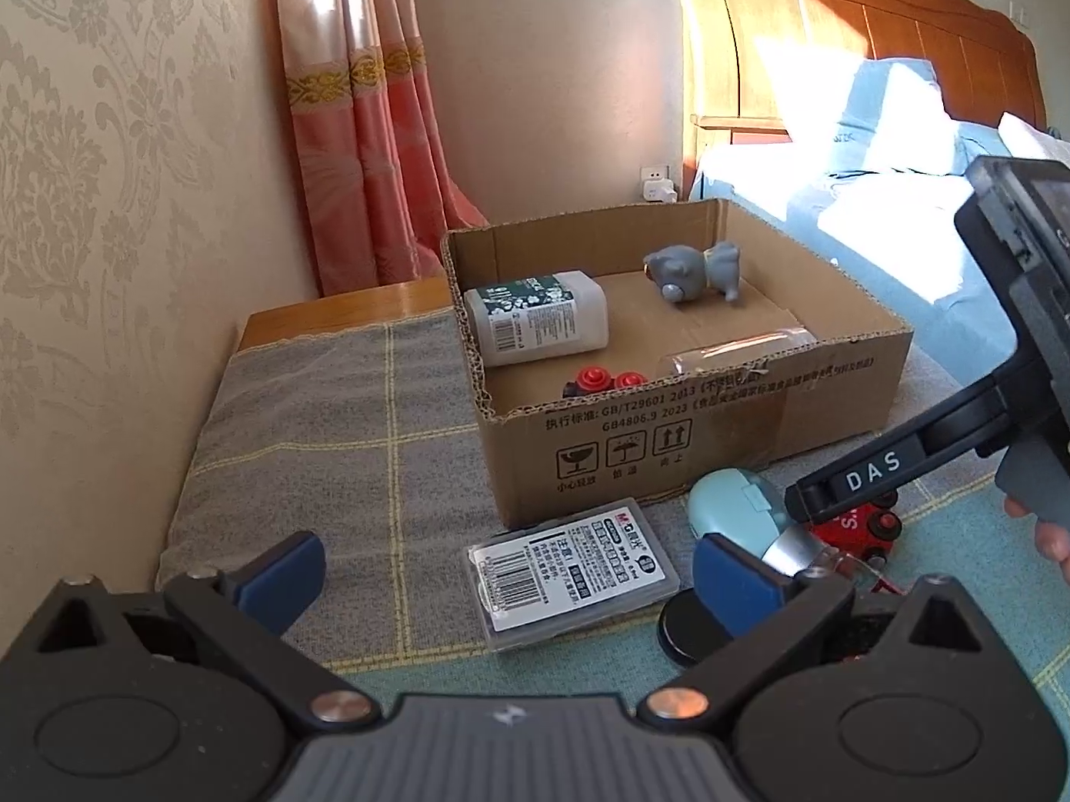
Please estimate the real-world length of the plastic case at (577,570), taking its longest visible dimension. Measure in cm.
8.7 centimeters
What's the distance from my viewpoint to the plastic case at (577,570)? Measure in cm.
24.6 centimeters
